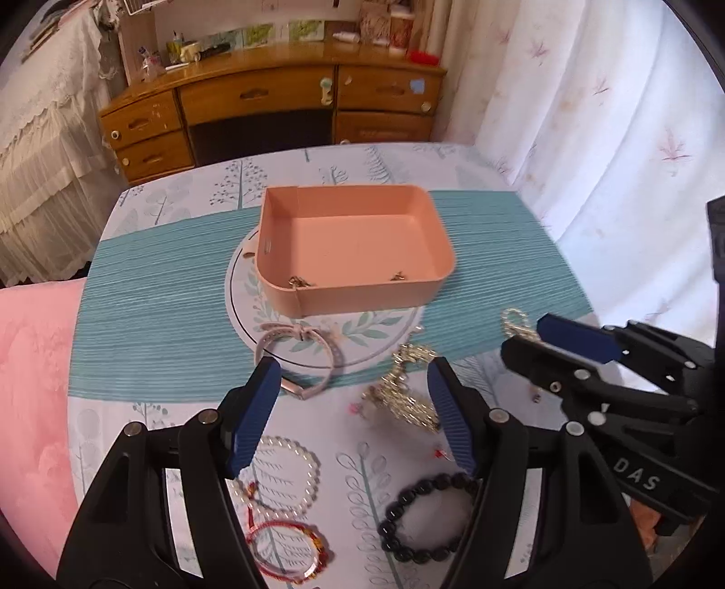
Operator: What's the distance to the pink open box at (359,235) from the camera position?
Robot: About 13.3 inches
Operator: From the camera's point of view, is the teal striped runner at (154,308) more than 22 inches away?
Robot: No
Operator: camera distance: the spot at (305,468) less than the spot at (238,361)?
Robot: Yes
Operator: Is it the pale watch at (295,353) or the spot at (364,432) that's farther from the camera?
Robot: The pale watch at (295,353)
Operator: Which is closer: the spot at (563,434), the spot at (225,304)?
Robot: The spot at (563,434)
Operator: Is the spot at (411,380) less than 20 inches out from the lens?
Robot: Yes
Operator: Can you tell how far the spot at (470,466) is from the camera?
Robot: About 2.5 inches
